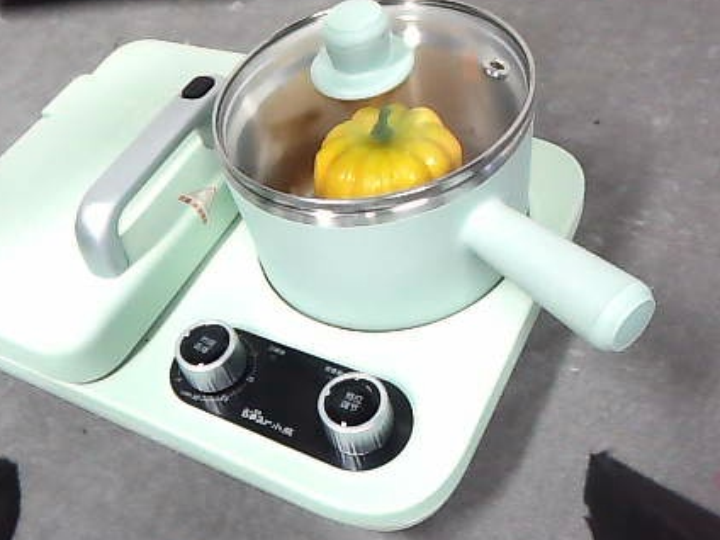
How far are the tips of the gripper jaws from the small glossy yellow-orange ribbed pumpkin? Reply in plain English. approx 30.1 cm
What forward distance along the tool axis separates the fingertips from the lid at (444,55)? Reply in plain English. About 30.3 cm, forward only.
Which way, up or down in the wrist camera picture, should the jaws move so they point straight at the lid at (444,55)? Reply in plain English. Should be up.
hmm, the lid at (444,55)... left of my hand or right? Reply in plain English. Right.
